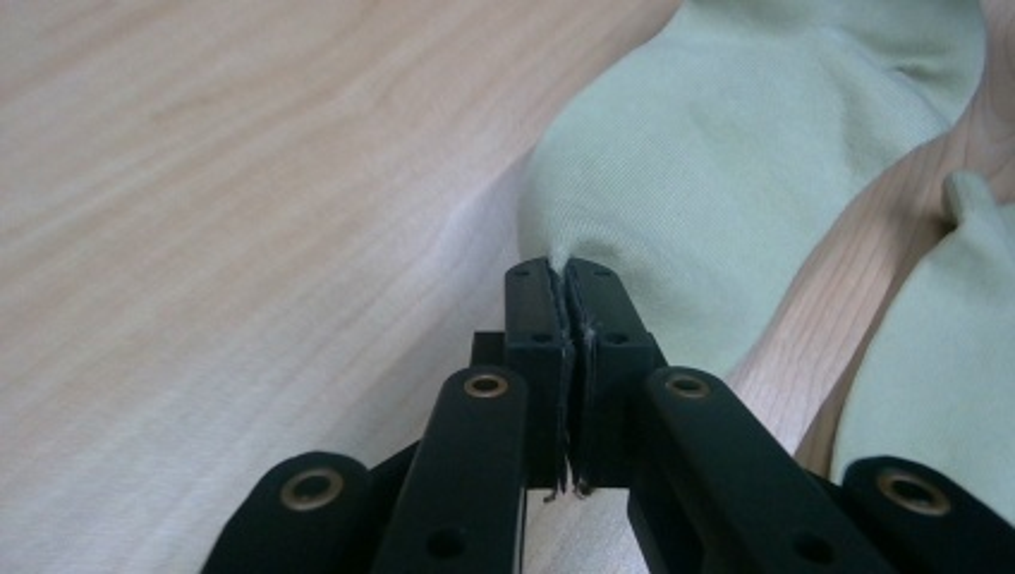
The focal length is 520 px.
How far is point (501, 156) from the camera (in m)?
0.17
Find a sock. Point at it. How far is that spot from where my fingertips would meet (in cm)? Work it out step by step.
Where the fingertips would meet: at (551, 321), depth ≈ 11.4 cm
Sock: at (707, 159), depth ≈ 13.5 cm
Forward = object depth - fingertip depth = 13.5 - 11.4 = 2.1 cm
Right of the fingertips ≈ 4.2 cm
Down from the fingertips ≈ -4.1 cm
Straight-line distance = √(forward² + right² + down²) = √(2.1² + 4.2² + (-4.1)²) = 6.2 cm
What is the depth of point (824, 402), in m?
0.14
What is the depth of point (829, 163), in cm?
15.0
